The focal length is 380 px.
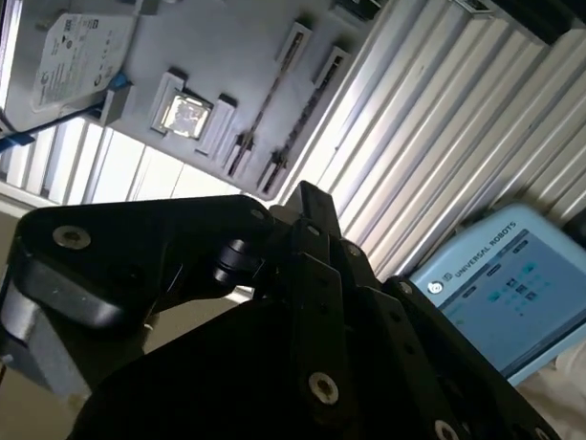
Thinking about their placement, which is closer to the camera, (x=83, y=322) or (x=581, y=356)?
(x=83, y=322)

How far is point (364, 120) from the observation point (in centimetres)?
35.4

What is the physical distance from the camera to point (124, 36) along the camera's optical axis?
0.293 meters

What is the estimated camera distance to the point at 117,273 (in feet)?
0.233

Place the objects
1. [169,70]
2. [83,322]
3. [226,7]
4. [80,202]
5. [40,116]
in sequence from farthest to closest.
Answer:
1. [80,202]
2. [169,70]
3. [226,7]
4. [40,116]
5. [83,322]

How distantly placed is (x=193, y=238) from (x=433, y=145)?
32.8cm

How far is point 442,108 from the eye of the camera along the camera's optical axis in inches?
13.78

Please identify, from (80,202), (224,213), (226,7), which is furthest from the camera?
(80,202)

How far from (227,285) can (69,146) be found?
0.332m

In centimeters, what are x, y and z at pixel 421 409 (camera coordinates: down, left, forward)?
(3.3, -2.2, 6.5)

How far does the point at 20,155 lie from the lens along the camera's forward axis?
36.4 centimetres

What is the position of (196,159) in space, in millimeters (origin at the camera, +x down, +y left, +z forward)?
(-58, 92, 359)

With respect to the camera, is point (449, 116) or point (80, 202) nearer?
point (449, 116)

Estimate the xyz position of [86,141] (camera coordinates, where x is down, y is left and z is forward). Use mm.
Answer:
(-75, 196, 358)

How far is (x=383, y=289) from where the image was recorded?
115 millimetres

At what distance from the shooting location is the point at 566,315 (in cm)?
43.5

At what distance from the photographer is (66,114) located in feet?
0.863

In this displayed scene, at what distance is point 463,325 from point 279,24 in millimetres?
382

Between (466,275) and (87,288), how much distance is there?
40.8 cm

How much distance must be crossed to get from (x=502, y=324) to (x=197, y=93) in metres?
0.423

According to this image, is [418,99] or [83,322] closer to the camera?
[83,322]

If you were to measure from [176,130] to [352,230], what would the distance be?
0.674ft

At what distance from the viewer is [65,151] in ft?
1.188
